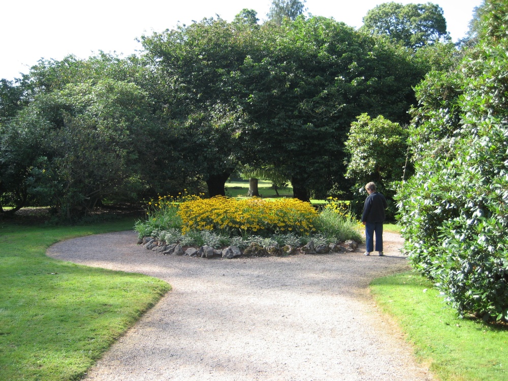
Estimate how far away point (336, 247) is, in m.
10.082
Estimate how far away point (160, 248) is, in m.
10.195
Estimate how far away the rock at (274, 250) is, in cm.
963.3
